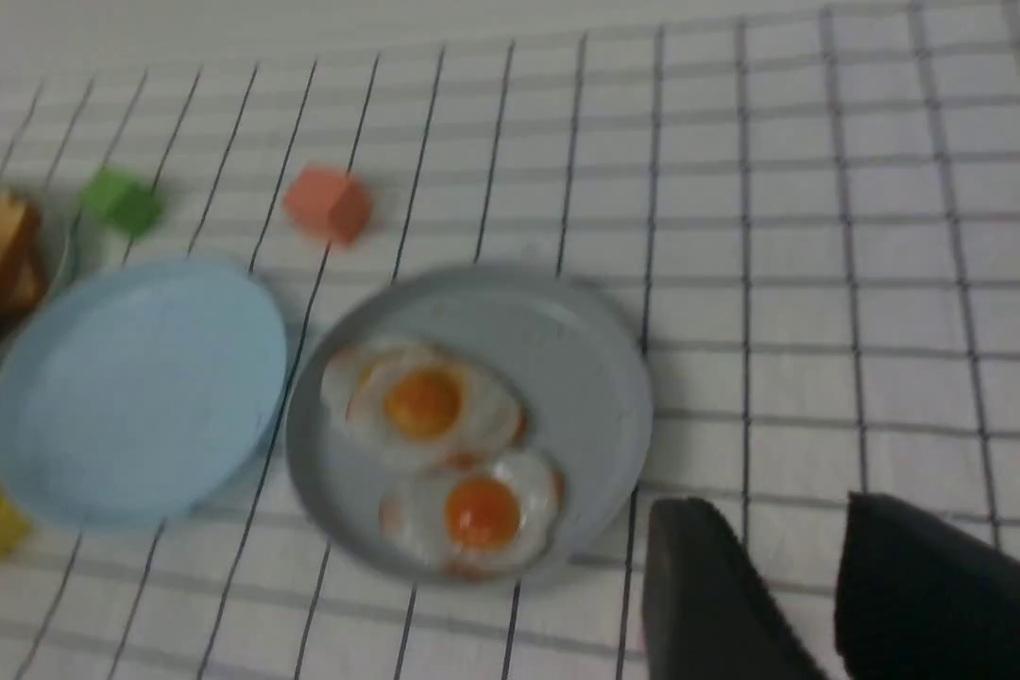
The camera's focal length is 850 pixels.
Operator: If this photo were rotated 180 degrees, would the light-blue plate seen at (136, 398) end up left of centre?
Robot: No
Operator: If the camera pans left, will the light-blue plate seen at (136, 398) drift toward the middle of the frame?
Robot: Yes
